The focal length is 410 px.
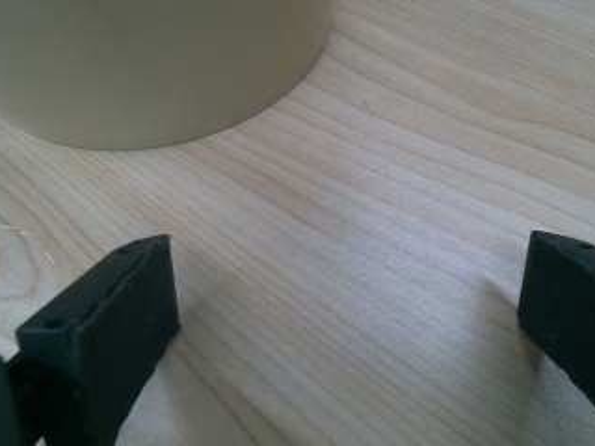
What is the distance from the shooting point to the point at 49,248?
11.1 cm

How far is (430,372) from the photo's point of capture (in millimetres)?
93

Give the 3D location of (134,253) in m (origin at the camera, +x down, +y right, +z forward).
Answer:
(0.006, -0.030, 0.075)

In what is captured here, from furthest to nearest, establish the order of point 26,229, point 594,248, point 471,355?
point 26,229 → point 471,355 → point 594,248

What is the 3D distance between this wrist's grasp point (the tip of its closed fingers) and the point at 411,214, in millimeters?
21

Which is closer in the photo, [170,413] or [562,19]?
[170,413]

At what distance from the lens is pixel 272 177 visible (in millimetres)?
120

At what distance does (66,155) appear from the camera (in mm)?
126

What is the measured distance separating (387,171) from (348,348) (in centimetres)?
5.3

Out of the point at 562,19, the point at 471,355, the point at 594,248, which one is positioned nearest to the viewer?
the point at 594,248

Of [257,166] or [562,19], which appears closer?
[257,166]

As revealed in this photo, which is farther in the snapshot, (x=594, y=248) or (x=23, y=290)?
(x=23, y=290)

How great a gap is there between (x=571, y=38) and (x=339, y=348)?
5.57 inches

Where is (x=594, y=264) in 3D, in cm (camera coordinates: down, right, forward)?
(0.7, 5.0, 6.6)

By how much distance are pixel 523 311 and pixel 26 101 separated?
0.446 feet

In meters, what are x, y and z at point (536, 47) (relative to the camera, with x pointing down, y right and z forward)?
(-0.063, 0.086, 0.141)

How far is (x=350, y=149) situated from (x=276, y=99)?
3.0 cm

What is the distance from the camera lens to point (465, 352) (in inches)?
3.72

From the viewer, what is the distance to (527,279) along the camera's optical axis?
0.082m

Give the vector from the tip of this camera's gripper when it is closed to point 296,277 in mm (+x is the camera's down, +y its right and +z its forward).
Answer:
(8, -14, -7)

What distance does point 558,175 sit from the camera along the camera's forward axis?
0.381 ft

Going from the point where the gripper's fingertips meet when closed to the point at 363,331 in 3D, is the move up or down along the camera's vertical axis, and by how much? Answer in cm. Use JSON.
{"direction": "down", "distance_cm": 2.0}

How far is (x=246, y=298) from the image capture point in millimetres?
103

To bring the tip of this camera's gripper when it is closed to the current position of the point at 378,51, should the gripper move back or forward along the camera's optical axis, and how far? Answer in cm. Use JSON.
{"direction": "forward", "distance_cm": 3.1}

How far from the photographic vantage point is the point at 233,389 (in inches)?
3.65

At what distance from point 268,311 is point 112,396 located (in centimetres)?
4.5

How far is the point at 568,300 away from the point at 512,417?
3.4 centimetres
